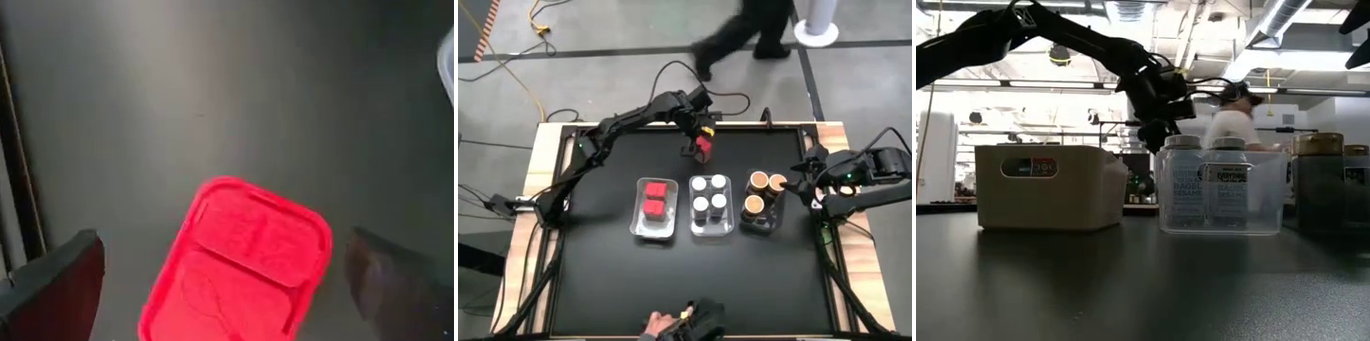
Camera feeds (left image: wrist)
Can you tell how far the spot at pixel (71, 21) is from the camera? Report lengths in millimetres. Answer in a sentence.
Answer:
The z-distance from the camera to the spot at pixel (71, 21) is 219 millimetres.
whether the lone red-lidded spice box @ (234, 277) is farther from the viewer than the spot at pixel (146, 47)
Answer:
no
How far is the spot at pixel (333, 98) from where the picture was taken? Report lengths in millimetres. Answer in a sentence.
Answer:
The spot at pixel (333, 98) appears at a camera distance of 208 millimetres.
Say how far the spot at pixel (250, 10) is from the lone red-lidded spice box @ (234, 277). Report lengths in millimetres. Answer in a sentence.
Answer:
The direct distance between the spot at pixel (250, 10) and the lone red-lidded spice box @ (234, 277) works out to 163 millimetres.
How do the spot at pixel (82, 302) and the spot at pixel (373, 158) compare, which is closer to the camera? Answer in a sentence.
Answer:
Measured from the camera, the closer of the spot at pixel (82, 302) and the spot at pixel (373, 158) is the spot at pixel (82, 302).
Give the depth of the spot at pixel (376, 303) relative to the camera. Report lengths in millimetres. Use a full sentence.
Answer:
The distance between the camera and the spot at pixel (376, 303) comes out to 91 millimetres.
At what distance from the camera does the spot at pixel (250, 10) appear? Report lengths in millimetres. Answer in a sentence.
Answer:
The range from the camera to the spot at pixel (250, 10) is 217 millimetres.
